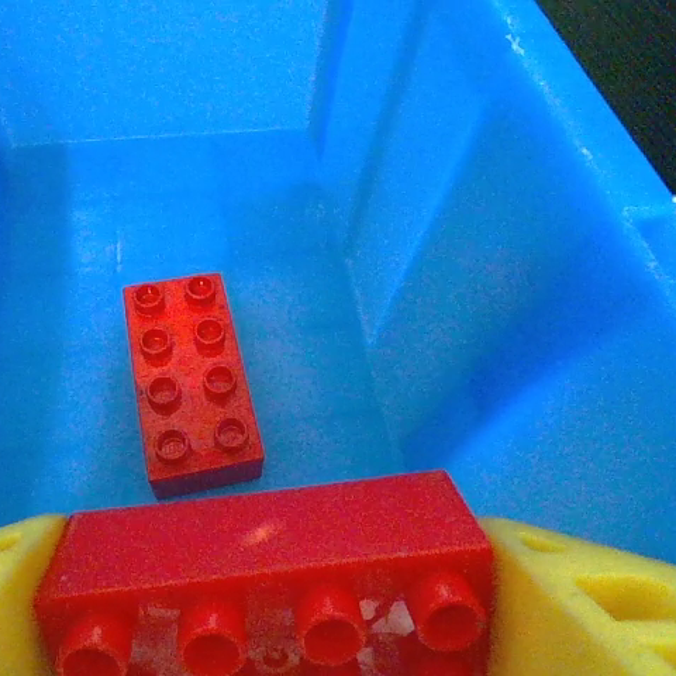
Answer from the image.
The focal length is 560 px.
Tell me the horizontal and vertical moves to align the end effector with the red lego at pixel (x=265, y=542). Give it in centimeters. Tell me briefly.
Correction is 0.1 centimeters to the left and 1.3 centimeters up.
Tell me the distance from the viewpoint to the red lego at pixel (x=265, y=542). Give it in centimeters. Tell me briefly.
Maybe 7.7 centimeters.
